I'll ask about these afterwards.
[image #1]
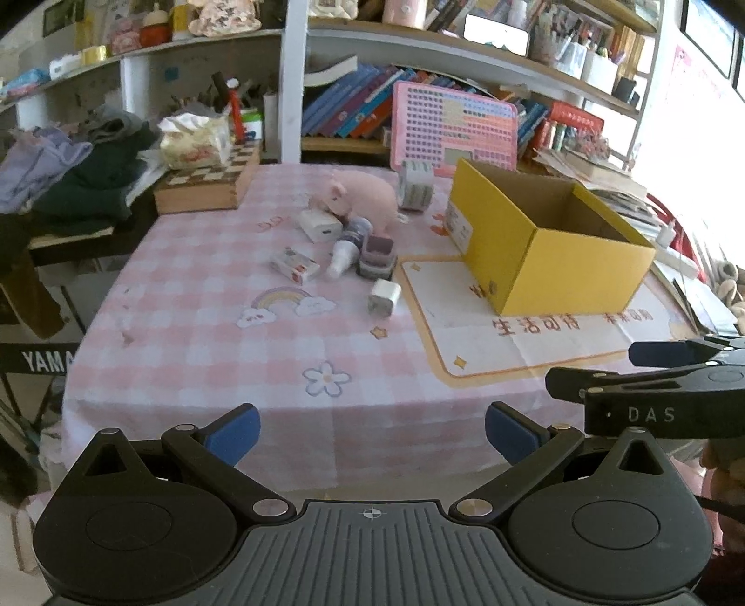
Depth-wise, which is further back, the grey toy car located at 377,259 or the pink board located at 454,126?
The pink board.
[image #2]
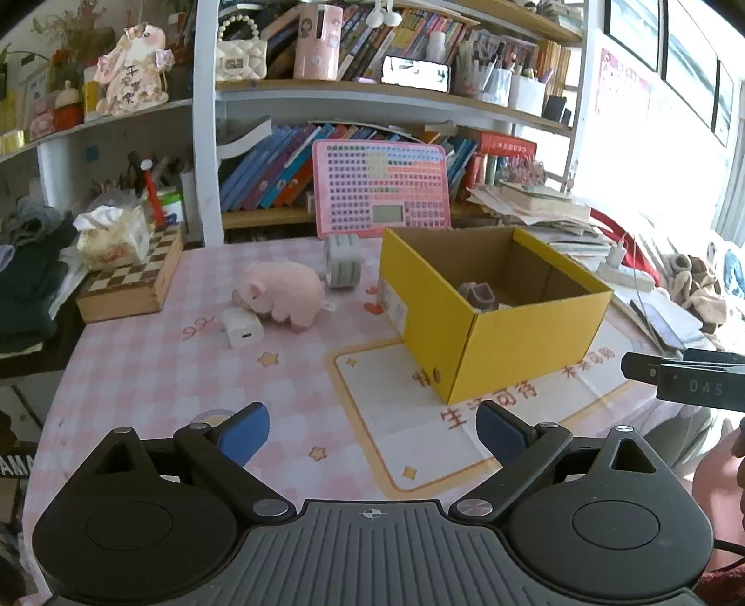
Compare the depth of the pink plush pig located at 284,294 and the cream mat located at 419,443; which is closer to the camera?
The cream mat.
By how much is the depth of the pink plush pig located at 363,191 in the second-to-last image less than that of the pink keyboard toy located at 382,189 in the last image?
28.1 centimeters.
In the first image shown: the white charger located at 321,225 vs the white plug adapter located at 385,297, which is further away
The white charger.
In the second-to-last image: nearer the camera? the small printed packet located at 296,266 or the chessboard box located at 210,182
The small printed packet.
